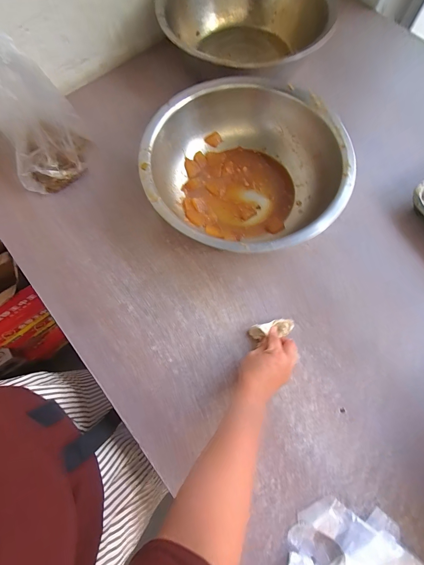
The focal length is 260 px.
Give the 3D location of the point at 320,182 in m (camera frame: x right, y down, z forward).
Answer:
(0.242, -0.222, 0.586)

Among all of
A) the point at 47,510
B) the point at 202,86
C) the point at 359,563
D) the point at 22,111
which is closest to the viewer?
the point at 47,510

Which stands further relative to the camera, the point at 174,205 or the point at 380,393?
the point at 174,205

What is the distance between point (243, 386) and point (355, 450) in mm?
235

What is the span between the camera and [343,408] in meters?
0.47

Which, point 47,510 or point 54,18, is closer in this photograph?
point 47,510

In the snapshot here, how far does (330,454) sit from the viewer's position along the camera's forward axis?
446 mm

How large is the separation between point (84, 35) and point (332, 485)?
1.08 m

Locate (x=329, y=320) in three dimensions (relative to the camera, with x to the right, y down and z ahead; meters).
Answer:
(0.231, 0.076, 0.522)

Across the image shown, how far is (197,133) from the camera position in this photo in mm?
605

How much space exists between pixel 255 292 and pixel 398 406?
0.32 metres

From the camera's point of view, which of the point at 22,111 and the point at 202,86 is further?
the point at 202,86

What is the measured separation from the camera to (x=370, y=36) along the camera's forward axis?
0.66 metres

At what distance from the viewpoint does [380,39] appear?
2.224 ft

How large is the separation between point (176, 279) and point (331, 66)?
1.927 feet

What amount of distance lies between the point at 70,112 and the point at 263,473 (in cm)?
76.7

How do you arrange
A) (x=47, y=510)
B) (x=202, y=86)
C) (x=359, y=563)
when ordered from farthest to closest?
(x=202, y=86)
(x=359, y=563)
(x=47, y=510)

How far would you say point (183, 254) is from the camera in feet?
1.82

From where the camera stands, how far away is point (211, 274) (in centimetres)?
54.3

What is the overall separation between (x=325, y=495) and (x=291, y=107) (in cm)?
72.7

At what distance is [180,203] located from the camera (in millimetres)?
597

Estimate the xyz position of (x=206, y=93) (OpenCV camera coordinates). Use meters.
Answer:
(-0.011, -0.402, 0.561)

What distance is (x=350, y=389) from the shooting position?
1.576 feet
